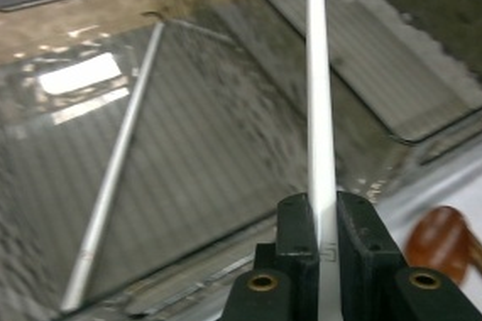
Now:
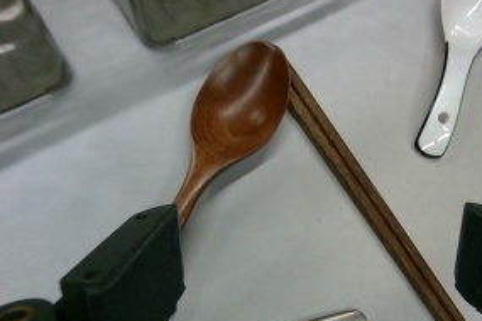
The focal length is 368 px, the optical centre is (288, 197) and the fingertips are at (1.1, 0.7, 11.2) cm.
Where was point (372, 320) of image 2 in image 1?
out of view
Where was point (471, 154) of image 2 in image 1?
out of view
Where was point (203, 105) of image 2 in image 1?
[412, 256]
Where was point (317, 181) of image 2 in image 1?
out of view
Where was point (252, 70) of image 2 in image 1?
[448, 230]
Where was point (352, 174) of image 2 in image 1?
out of view
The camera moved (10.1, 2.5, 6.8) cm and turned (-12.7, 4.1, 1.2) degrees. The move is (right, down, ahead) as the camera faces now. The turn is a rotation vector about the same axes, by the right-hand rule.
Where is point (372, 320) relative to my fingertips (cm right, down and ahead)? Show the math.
Match in image 1: out of view, so can't triangulate
Estimated depth ≈ 16.7 cm
Right of the camera = (x − centre x) × depth / focal length = (372 − 288) × 16.7 / 368 = 3.8 cm
Down from the camera = (y − centre y) × depth / focal length = (320 − 197) × 16.7 / 368 = 5.6 cm
Offset = (right, down, depth) − fingertips = (3.8, 5.6, 16.7) − (1.1, 0.7, 11.2) = (2.7, 4.9, 5.5) cm
Between the fingers? no
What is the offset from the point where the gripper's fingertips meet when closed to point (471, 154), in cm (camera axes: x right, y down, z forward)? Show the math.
Match in image 1: out of view, so can't triangulate
Estimated depth ≈ 20.2 cm
Right of the camera = (x − centre x) × depth / focal length = (471 − 288) × 20.2 / 368 = 10.0 cm
Down from the camera = (y − centre y) × depth / focal length = (154 − 197) × 20.2 / 368 = -2.4 cm
Offset = (right, down, depth) − fingertips = (10.0, -2.4, 20.2) − (1.1, 0.7, 11.2) = (8.9, -3.1, 9.0) cm
Between the fingers? no
